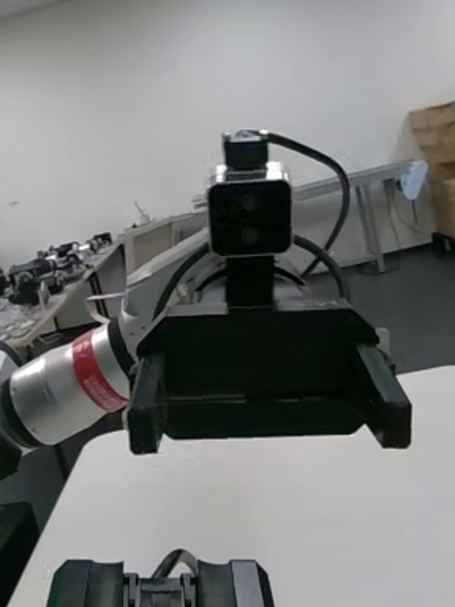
(1) Give the depth of point (x=334, y=331) relative to the camera.
Solution: roughly 30 cm
(2) quick check: point (x=318, y=173) or point (x=413, y=588) closer to cam?
Solution: point (x=413, y=588)
(3) Camera-to-point (x=199, y=166) range?
Solution: roughly 543 cm
(4) I'd like the distance from the camera to point (x=378, y=339).
Solution: roughly 31 cm
(5) How far away does point (x=255, y=45) sit from the point where this was shot?
Solution: roughly 526 cm
(6) How far off is point (x=5, y=207) from whoever took this picture?
Solution: roughly 554 cm
(7) need distance point (x=318, y=173) to point (x=5, y=207)
Solution: roughly 284 cm
